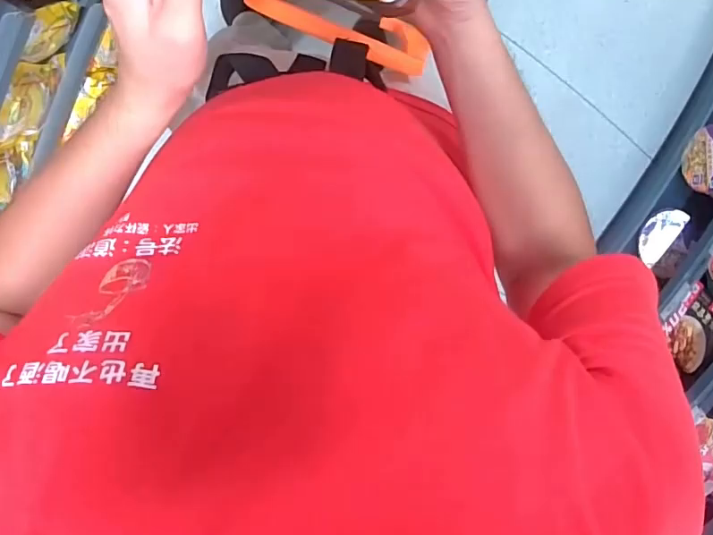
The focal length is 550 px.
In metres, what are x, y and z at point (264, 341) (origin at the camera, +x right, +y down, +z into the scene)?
(-0.040, 0.033, 0.241)

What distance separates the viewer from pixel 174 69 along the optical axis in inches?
11.41

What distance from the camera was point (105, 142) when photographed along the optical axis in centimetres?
32.4

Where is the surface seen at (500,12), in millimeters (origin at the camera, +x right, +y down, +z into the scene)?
(398, -616, 1265)

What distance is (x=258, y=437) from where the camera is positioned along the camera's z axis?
20.1 cm

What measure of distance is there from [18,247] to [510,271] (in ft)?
1.28

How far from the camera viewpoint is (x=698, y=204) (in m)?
1.24

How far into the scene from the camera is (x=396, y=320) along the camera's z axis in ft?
0.85

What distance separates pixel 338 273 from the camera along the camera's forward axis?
0.28 metres

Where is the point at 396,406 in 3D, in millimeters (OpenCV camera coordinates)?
(18, 56, 217)

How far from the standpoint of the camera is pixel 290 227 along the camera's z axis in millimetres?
312

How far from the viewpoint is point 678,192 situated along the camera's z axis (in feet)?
4.29

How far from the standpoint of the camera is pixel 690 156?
1260 mm

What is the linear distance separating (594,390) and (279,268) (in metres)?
0.17
